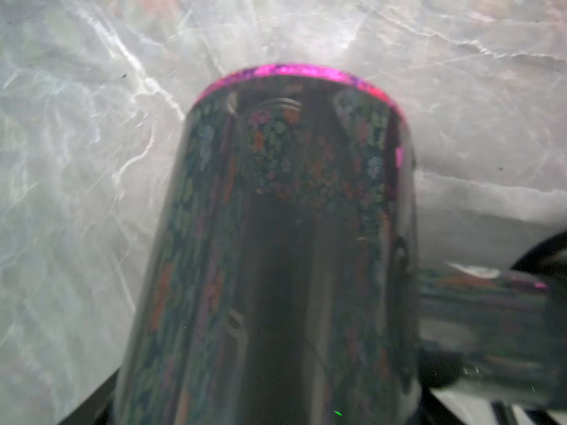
Figure out whether the spot at (142, 130) or the spot at (74, 265) is nearer the camera.
Answer:
the spot at (74, 265)
How far away from the viewer does the spot at (286, 28) sit? I need it in inches.
Answer:
approx. 6.5 inches
What's the straight distance from the spot at (318, 60) over to the spot at (74, 265)? I need it in inches.
Answer:
approx. 7.1 inches
Camera-to-spot at (282, 22) range? I need it in inches.
Answer:
approx. 6.6 inches
In three-dimensional space, how far apart are the spot at (286, 28) and the spot at (142, 130)? I need it in inches.
Answer:
approx. 4.6 inches
camera to the spot at (420, 168) distance pls
I need it in inches.
Answer:
approx. 4.9 inches
